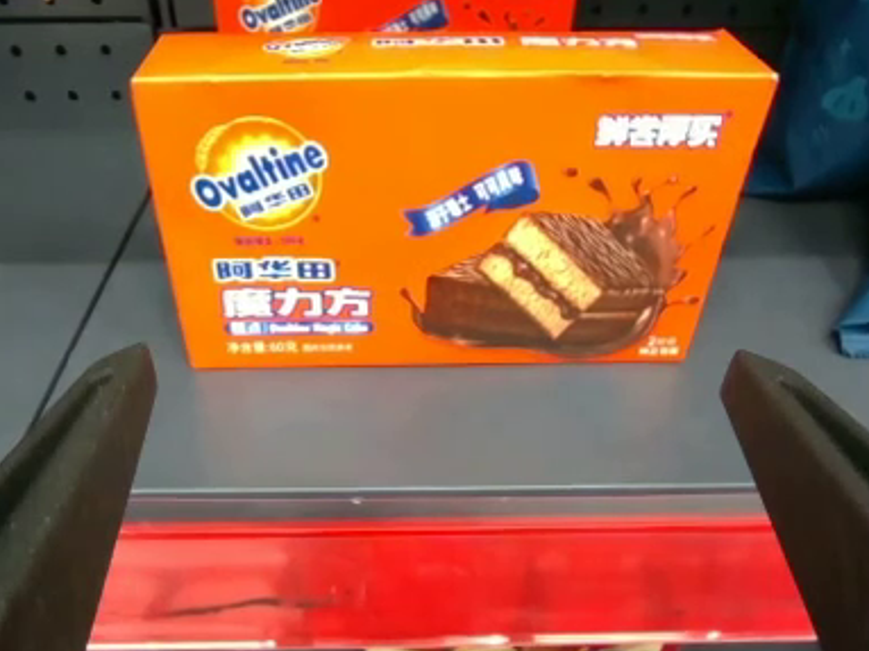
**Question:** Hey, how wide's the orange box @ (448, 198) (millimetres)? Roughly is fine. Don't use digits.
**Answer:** one hundred nine millimetres

